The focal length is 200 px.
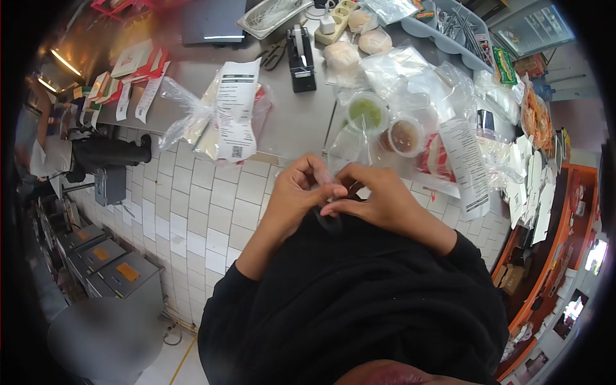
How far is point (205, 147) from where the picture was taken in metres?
0.358

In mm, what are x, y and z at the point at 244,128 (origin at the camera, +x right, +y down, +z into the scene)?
(-133, -116, 358)

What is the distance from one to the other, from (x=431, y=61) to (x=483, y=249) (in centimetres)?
211.1

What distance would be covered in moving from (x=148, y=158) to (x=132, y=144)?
356 mm

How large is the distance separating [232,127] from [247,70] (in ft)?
0.405

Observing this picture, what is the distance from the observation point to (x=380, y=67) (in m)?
0.396

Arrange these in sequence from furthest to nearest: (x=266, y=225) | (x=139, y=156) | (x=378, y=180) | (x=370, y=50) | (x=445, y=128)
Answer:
(x=139, y=156)
(x=370, y=50)
(x=445, y=128)
(x=266, y=225)
(x=378, y=180)

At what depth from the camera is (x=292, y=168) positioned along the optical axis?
0.259 m

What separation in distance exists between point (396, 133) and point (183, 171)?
1.567m

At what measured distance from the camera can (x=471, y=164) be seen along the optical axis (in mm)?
306

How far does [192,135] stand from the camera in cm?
35.2

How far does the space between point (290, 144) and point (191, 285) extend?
1.905m

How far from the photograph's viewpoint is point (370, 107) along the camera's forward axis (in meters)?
0.372

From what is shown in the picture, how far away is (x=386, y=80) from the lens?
1.434ft

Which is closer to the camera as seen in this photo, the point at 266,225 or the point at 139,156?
the point at 266,225

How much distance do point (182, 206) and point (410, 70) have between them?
1.753m

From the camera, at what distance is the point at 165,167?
4.442ft

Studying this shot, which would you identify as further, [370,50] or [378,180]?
[370,50]

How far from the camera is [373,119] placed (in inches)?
14.93

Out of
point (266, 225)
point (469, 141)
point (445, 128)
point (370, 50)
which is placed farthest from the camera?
point (370, 50)

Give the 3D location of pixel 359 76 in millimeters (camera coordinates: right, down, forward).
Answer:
(121, -294, 447)

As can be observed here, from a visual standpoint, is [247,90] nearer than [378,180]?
No

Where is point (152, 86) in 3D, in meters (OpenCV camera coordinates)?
(-0.550, -0.351, 0.440)
